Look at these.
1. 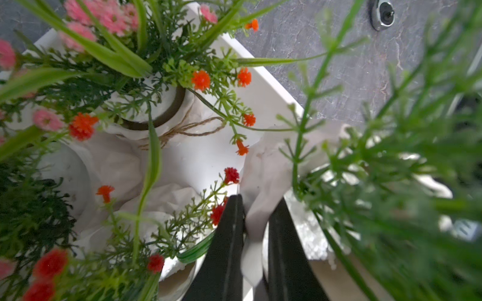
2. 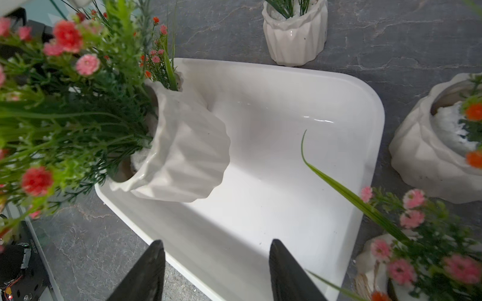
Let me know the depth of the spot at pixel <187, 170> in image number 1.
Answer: 24.7 centimetres
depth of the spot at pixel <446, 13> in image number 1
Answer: 27.9 centimetres
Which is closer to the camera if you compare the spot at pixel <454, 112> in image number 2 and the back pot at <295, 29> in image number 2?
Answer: the spot at pixel <454, 112> in image number 2
